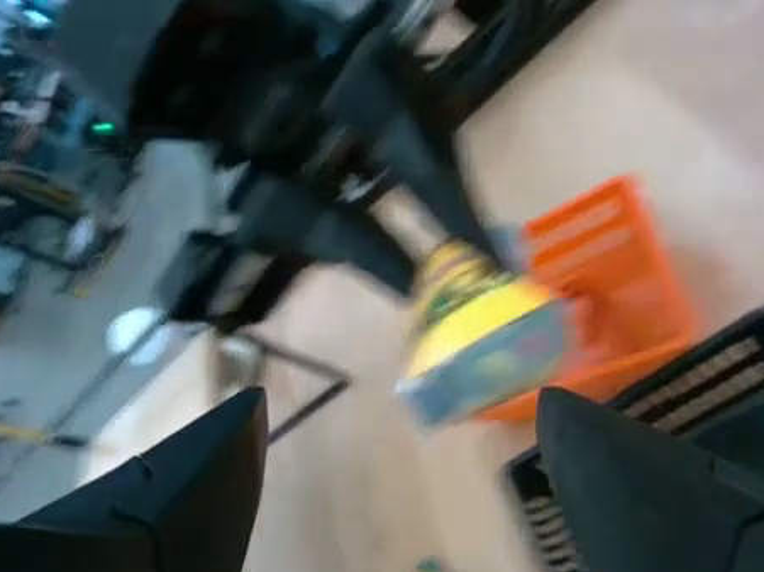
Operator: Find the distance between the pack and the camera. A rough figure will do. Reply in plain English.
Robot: In this image, the depth of the pack is roughly 11cm.
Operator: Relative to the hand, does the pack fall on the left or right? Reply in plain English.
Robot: Horizontally, the pack is offset from the gripper to the right.
